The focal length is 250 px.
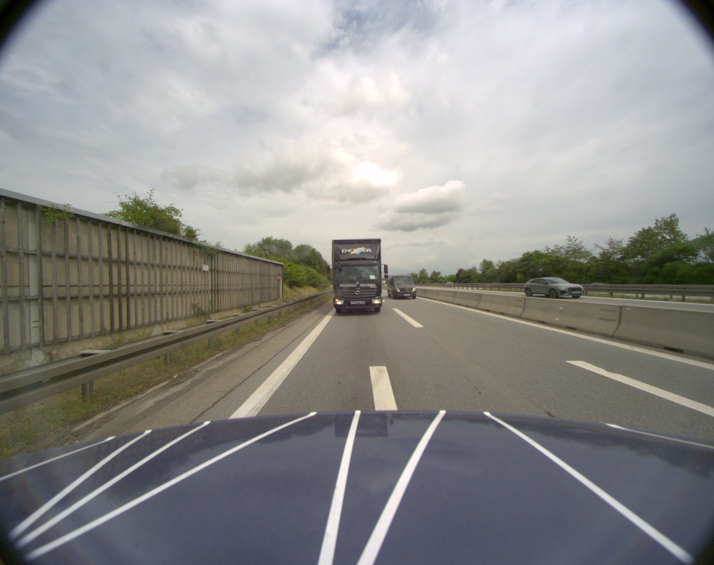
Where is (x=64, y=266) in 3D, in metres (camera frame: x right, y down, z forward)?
(-5.45, -0.34, 4.64)

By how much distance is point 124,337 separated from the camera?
19.2 feet

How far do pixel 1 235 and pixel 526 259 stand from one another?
88.0m

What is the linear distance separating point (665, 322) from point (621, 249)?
57923 millimetres

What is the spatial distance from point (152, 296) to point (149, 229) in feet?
5.82

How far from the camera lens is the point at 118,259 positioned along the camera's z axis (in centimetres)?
575

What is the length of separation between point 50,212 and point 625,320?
12.1m

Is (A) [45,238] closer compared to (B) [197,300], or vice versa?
(A) [45,238]

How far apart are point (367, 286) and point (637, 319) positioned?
27.5 ft

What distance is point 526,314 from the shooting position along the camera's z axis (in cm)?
951

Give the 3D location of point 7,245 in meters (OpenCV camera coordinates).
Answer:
(-5.53, -0.63, 3.95)

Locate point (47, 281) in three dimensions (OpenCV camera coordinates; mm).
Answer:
(-5457, -69, 4397)

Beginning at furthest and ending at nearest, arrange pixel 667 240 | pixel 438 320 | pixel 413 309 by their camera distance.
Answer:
1. pixel 667 240
2. pixel 413 309
3. pixel 438 320

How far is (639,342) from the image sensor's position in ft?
18.3

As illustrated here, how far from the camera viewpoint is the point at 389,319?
36.2 ft

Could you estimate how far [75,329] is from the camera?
190 inches

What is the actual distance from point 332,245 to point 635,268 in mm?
57571

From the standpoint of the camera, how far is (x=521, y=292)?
71.5 ft

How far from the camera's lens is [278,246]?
40.5 metres

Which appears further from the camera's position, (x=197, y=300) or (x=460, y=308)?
(x=460, y=308)

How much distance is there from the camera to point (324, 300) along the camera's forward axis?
22198 mm

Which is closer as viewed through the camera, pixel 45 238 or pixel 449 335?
pixel 45 238

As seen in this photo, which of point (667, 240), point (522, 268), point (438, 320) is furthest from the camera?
point (522, 268)
